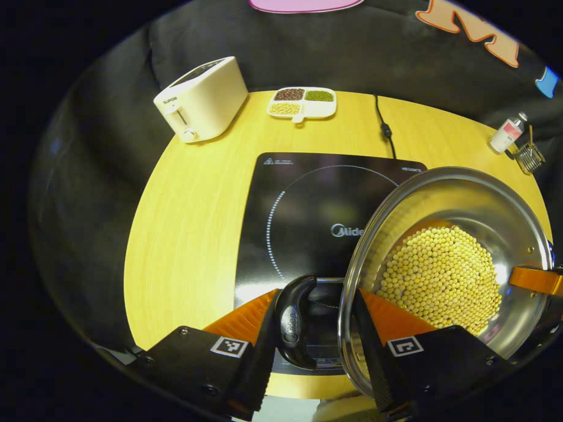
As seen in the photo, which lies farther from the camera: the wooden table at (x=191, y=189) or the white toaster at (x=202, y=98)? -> The wooden table.
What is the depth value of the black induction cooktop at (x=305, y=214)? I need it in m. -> 0.227 m.
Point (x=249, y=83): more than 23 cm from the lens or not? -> Yes.
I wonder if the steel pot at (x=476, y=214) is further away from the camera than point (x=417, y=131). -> No.
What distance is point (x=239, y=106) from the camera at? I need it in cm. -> 37.9 cm.
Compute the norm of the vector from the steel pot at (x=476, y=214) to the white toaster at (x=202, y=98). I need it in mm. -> 425 mm.
